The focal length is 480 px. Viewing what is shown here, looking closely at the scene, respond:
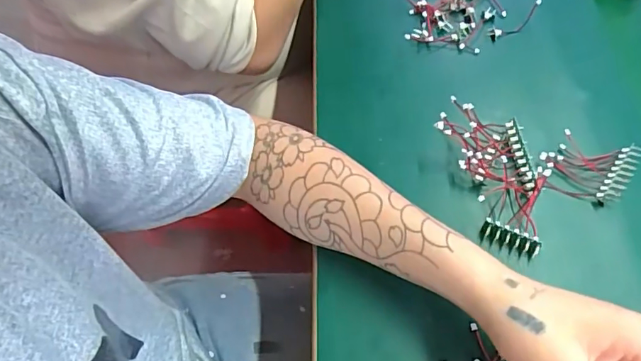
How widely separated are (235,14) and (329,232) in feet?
0.73

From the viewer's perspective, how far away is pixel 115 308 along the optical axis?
0.32 meters

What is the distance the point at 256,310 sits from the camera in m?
0.52

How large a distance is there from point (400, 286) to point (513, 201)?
124mm

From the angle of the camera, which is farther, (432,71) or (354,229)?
(432,71)

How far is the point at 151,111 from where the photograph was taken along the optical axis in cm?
29.9

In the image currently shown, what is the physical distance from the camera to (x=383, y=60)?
0.49 m

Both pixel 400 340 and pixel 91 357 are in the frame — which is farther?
pixel 400 340

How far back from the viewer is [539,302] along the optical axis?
262mm

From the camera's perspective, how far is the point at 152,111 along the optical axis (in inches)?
11.77

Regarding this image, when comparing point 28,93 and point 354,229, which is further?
point 354,229

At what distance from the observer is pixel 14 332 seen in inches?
8.62

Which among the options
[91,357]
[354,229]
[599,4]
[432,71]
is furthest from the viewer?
[599,4]

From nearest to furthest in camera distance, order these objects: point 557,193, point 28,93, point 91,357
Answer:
point 28,93, point 91,357, point 557,193

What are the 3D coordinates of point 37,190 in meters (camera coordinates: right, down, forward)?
(-0.137, 0.005, 0.234)

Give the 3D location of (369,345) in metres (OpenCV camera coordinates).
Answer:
(0.036, 0.119, 0.344)

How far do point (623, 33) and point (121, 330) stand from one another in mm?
560

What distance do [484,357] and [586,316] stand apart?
0.09 metres

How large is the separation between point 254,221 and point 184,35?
651 millimetres

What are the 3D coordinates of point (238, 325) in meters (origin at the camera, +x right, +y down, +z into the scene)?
(-0.086, 0.154, 0.508)

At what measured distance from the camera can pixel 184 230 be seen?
1077 millimetres

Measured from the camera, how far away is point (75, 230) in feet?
0.86

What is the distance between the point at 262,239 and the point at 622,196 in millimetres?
799
